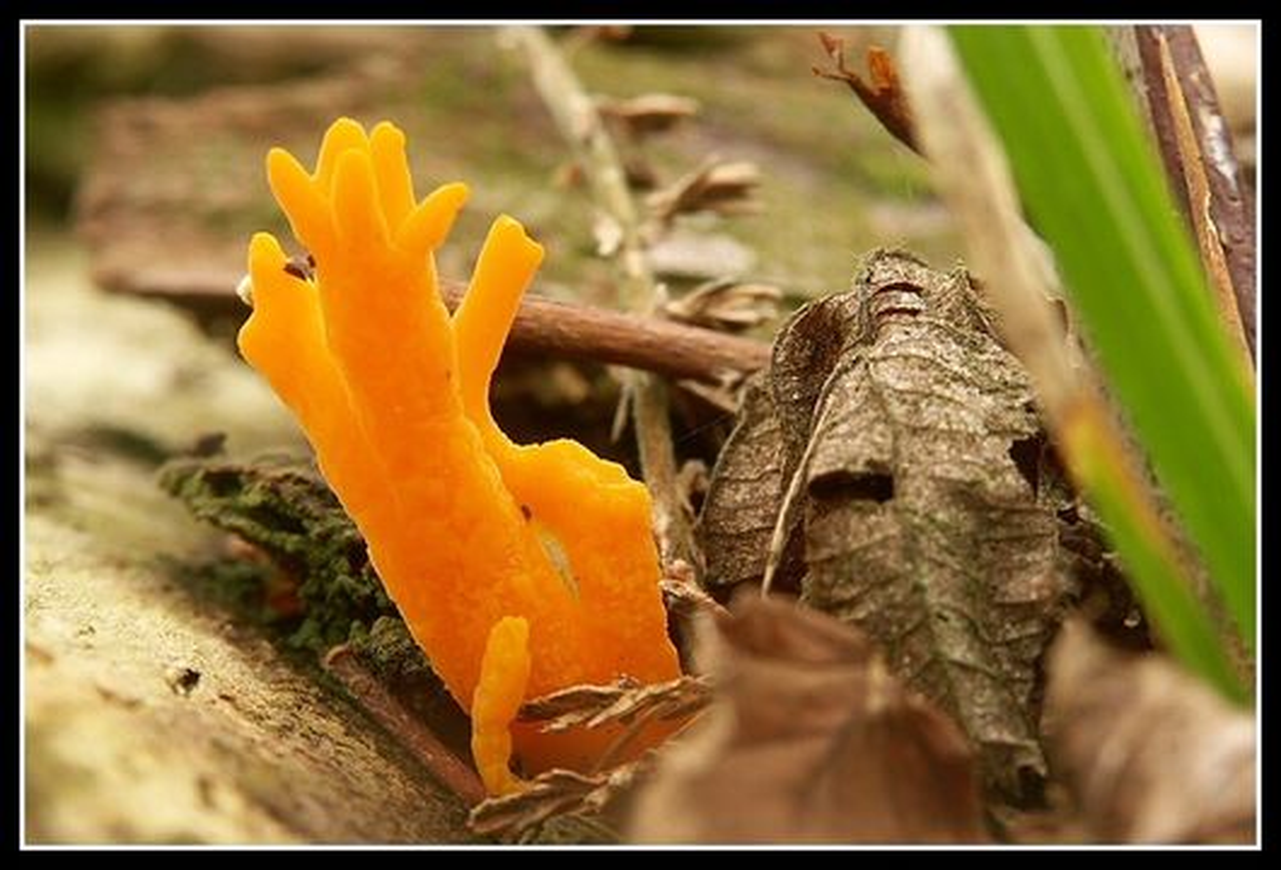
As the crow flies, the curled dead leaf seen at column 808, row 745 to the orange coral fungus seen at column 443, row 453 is 4.6 centimetres.
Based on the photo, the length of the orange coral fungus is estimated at 5.1 centimetres.
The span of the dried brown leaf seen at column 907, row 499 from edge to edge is 2.5 centimetres.
